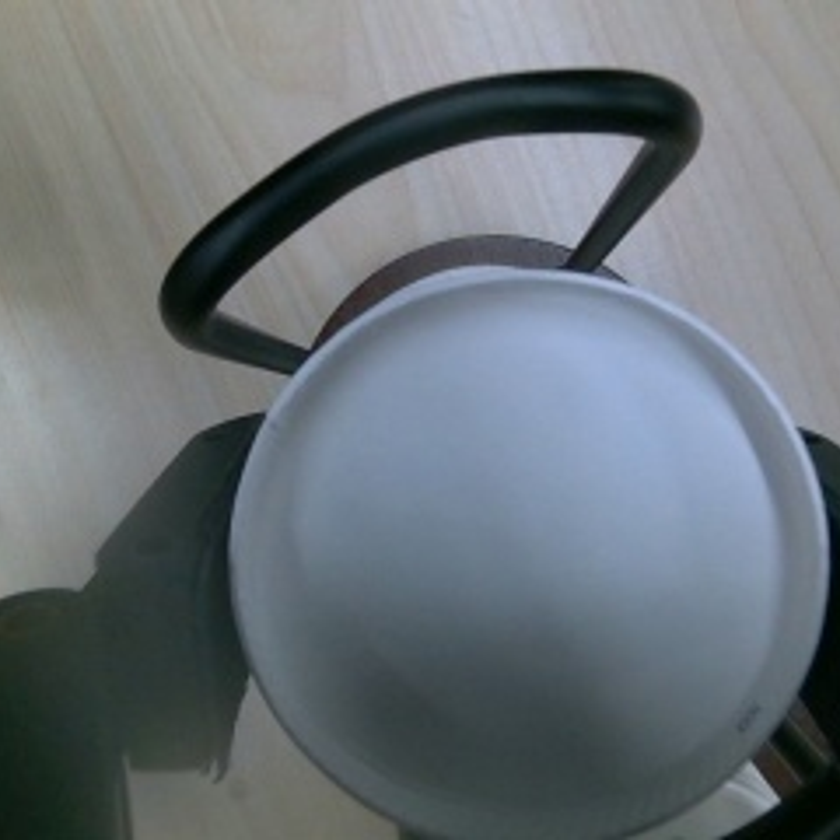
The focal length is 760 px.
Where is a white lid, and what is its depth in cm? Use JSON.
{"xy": [530, 547], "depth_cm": 7.2}
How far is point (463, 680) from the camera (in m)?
0.07
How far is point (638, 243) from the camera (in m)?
0.20
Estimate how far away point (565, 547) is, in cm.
7.2
